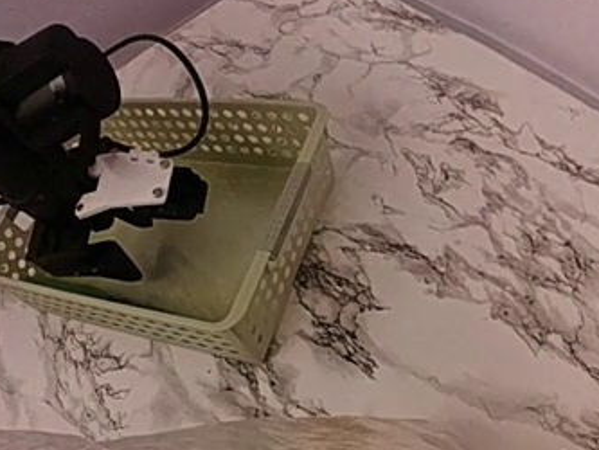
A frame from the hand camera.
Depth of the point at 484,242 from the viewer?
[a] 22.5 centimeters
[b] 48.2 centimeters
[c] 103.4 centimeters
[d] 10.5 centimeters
b
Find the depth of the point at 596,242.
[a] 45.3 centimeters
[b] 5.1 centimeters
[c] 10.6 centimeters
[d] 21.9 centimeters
a
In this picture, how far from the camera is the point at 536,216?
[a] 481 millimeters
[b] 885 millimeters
a
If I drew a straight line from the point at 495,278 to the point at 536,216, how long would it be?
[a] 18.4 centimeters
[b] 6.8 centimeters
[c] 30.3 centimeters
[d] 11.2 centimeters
b
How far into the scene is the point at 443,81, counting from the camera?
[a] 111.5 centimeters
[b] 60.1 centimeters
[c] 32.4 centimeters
b
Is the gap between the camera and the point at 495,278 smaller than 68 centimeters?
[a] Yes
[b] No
a
